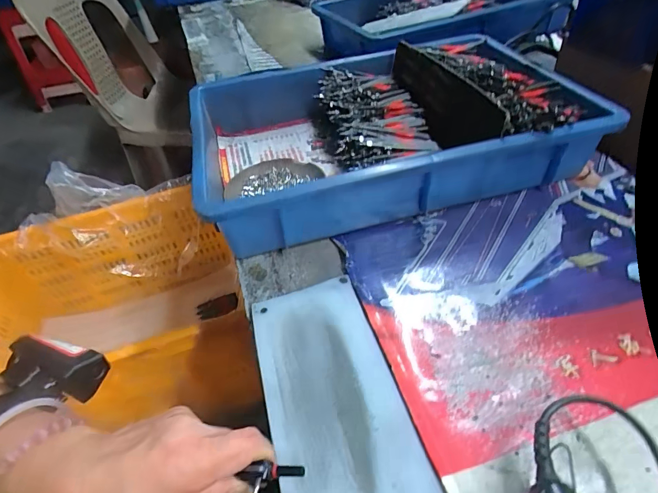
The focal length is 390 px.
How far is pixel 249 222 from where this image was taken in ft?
1.145

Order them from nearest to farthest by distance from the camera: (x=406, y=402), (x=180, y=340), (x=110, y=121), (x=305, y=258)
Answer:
(x=406, y=402)
(x=305, y=258)
(x=180, y=340)
(x=110, y=121)

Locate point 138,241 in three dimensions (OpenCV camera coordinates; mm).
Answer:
(-377, -10, 762)

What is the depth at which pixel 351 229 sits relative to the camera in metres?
0.400

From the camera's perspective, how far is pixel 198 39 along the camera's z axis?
926 mm

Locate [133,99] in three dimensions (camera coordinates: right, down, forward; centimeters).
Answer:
(-64.5, -48.4, 127.4)

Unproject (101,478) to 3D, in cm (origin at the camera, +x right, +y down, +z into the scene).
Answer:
(-12.4, 12.6, 20.9)

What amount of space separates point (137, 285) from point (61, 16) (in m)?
0.869

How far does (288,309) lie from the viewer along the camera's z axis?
33.7 centimetres

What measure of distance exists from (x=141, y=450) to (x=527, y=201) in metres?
0.423

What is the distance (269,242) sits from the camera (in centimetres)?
38.2

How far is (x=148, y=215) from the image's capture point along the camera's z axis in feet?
2.410

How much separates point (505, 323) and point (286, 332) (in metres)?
0.183

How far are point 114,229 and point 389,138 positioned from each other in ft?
1.838

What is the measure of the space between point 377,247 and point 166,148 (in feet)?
4.137

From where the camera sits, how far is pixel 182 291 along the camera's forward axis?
87.0cm

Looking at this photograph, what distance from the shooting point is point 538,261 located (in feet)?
1.200

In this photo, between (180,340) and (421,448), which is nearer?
(421,448)

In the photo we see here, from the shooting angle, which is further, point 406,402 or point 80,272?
point 80,272

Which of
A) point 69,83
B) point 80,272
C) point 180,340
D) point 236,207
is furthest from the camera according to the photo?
point 69,83

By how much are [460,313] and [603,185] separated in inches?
10.12

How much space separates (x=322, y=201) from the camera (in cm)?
35.2

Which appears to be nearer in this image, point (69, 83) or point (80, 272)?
point (80, 272)
